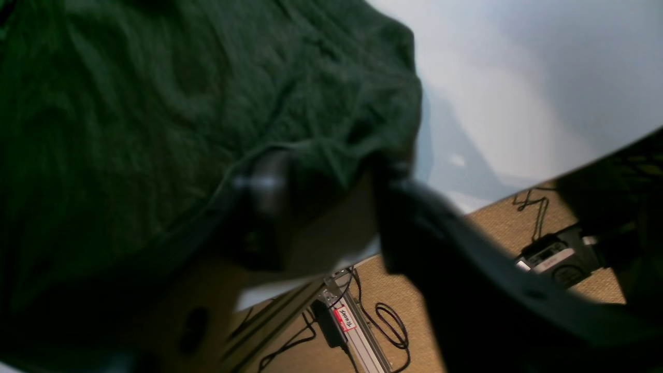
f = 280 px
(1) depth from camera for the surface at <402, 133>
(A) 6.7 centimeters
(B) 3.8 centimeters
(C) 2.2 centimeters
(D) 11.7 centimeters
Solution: D
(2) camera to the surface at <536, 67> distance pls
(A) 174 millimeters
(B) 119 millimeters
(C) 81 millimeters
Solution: B
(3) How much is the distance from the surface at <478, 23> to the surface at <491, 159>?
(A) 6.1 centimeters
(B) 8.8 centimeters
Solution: A
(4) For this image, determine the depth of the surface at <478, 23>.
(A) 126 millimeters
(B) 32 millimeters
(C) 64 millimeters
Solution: A
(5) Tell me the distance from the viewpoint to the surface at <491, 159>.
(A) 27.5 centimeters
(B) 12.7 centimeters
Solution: B
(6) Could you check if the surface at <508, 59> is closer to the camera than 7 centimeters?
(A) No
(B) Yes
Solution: A
